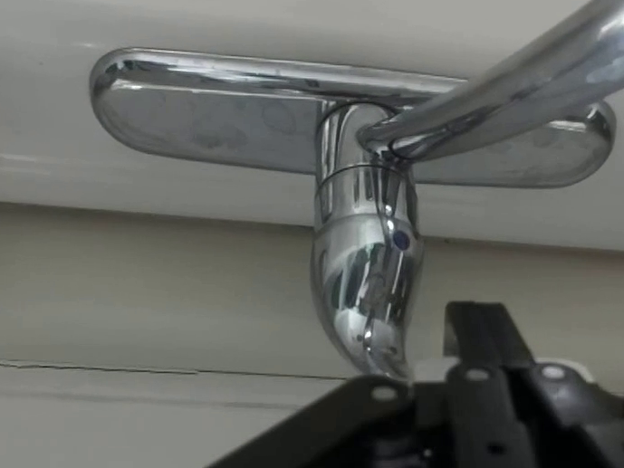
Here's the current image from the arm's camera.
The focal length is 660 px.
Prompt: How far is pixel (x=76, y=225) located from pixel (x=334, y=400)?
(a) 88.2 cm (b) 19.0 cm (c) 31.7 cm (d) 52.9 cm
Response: (c) 31.7 cm

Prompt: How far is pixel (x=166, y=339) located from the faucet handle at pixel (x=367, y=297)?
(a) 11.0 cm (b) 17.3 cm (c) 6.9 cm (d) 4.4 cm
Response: (b) 17.3 cm

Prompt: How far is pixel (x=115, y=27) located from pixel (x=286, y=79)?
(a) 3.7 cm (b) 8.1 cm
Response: (b) 8.1 cm

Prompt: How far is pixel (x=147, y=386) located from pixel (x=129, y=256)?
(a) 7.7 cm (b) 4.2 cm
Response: (a) 7.7 cm

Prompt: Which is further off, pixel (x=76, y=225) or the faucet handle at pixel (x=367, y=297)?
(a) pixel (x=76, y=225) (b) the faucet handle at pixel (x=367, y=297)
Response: (a) pixel (x=76, y=225)

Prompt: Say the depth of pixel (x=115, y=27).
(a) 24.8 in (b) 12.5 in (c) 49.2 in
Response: (b) 12.5 in

